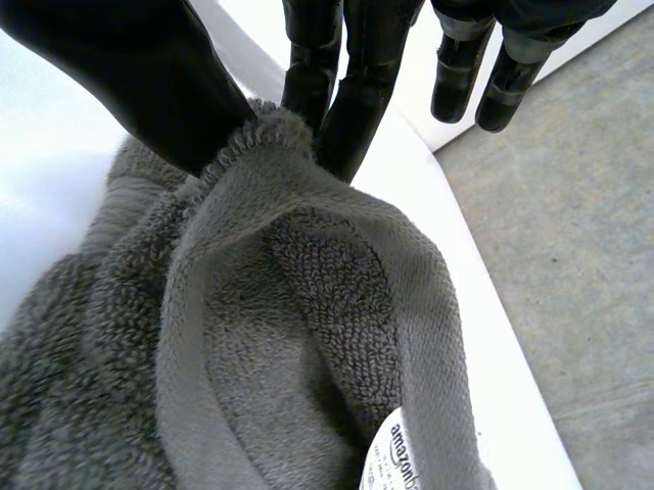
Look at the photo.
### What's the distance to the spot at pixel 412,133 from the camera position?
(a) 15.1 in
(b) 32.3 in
(b) 32.3 in

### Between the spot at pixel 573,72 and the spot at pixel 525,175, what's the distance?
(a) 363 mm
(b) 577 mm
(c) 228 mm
(c) 228 mm

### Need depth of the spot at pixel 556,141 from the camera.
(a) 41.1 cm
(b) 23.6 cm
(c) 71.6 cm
(c) 71.6 cm

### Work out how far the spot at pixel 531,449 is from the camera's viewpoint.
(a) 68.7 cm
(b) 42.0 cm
(b) 42.0 cm

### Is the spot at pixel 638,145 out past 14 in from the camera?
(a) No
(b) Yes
(b) Yes

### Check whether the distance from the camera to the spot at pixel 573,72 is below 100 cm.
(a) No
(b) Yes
(b) Yes

